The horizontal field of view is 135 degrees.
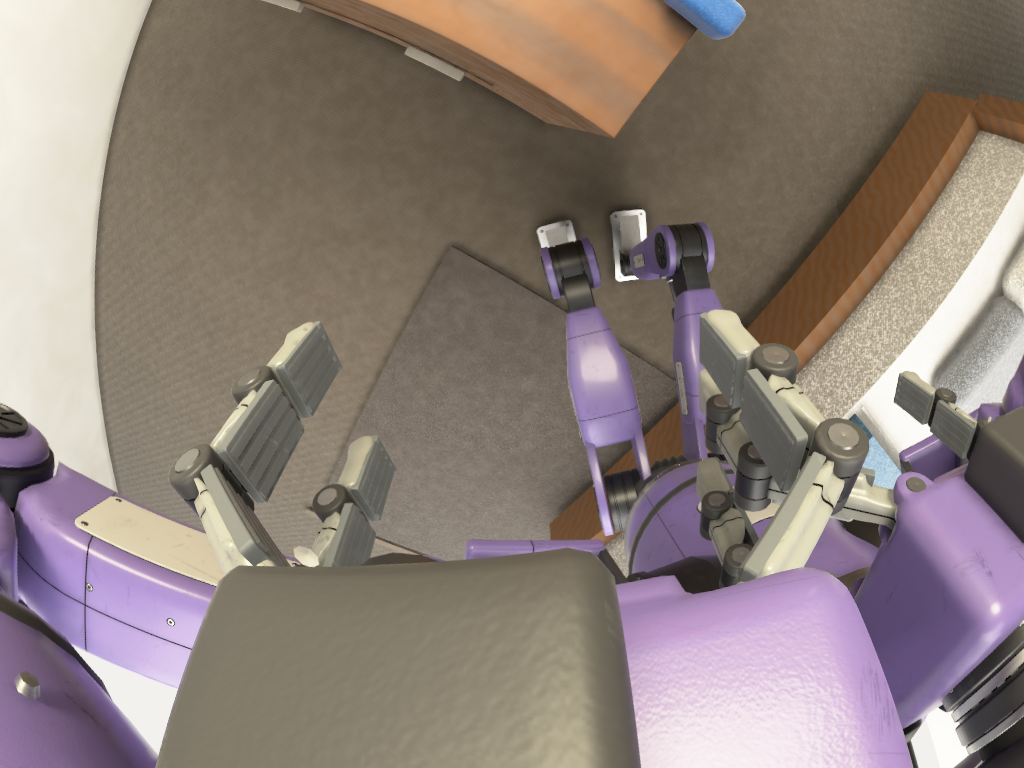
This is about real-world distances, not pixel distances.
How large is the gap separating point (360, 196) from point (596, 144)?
65.0 centimetres

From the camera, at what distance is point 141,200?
3.288 feet

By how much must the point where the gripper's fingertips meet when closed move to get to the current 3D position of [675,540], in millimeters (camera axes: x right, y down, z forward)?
(148, 151, 214)

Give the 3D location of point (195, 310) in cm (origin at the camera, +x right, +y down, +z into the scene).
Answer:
(-112.8, -26.2, 125.4)

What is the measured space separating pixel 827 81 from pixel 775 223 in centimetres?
50.2

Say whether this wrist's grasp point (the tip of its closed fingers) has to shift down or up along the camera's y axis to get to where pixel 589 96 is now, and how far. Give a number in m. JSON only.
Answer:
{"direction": "up", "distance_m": 0.241}

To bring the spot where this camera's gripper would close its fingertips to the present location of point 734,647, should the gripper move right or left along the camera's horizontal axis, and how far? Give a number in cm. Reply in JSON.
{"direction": "right", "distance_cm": 1.7}

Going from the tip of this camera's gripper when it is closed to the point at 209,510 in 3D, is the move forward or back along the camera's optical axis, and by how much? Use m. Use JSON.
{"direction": "back", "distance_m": 0.083}

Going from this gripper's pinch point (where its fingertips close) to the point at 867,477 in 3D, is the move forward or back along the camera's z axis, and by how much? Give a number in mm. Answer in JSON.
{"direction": "back", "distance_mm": 48}

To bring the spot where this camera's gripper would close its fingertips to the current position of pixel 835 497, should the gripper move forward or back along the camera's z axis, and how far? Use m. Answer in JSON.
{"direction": "back", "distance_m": 0.078}

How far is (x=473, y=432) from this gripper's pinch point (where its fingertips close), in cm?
140.3

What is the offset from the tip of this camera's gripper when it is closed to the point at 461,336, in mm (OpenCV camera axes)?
(-158, -140, 1161)

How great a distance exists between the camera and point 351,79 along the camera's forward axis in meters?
0.884

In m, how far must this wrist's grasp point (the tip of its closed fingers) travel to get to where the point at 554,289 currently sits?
0.591

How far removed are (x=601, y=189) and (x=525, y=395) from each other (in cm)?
69.9

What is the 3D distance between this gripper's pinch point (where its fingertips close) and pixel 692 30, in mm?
359

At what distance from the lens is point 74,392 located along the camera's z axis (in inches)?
48.76

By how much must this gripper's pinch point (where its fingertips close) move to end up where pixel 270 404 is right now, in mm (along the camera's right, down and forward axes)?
(-71, 11, -46)

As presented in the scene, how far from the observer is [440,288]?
1.224 metres

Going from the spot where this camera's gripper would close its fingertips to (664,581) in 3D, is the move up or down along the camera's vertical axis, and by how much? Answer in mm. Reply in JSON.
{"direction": "down", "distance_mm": 30}
